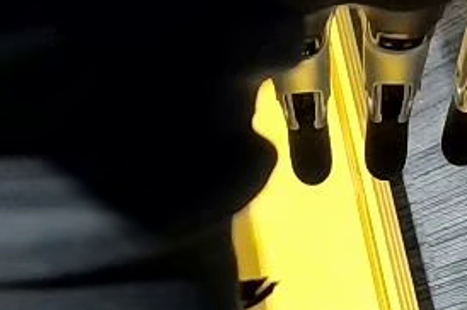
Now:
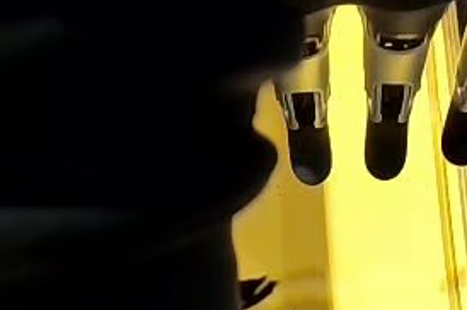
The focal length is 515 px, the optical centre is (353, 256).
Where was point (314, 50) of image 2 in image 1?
on the gripper
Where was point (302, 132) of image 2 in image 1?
on the gripper
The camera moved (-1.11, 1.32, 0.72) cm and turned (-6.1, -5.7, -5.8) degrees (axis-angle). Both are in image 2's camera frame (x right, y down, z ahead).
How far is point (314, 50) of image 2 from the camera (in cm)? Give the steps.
In image 1: it moves with the camera, so can't triangulate
Estimated depth ~ 12.2 cm
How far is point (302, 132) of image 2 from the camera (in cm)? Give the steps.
In image 1: it moves with the camera, so can't triangulate
Estimated depth ~ 15.1 cm
